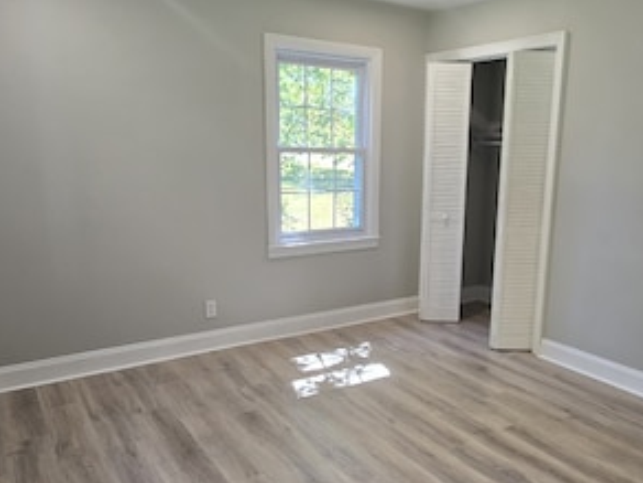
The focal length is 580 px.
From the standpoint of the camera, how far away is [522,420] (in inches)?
118

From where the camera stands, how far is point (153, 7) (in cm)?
375

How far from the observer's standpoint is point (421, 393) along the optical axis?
3.36 metres

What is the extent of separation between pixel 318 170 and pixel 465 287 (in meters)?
2.04

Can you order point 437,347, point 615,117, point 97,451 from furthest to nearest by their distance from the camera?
point 437,347
point 615,117
point 97,451

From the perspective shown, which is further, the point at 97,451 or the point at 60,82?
the point at 60,82

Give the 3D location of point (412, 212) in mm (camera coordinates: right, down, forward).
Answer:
(812, -226, 4919)

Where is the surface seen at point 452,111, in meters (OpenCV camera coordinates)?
(1.07, -1.01, 4.57)

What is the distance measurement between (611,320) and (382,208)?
201cm

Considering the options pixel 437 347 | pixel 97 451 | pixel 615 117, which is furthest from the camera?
pixel 437 347

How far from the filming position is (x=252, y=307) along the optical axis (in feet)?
14.1

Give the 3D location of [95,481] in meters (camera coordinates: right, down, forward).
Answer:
(-0.94, 1.04, 2.58)

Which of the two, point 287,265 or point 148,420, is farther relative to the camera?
point 287,265

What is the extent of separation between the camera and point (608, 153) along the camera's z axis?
3405mm

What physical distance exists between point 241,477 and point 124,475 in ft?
1.66

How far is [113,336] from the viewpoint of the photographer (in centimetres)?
387

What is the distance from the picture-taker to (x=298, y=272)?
4.46 m

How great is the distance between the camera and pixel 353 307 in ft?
15.7

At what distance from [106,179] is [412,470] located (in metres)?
2.48

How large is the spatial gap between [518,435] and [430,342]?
1.50 meters

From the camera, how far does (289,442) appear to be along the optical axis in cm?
285

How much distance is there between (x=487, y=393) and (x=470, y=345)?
91cm

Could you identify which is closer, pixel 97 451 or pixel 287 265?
pixel 97 451
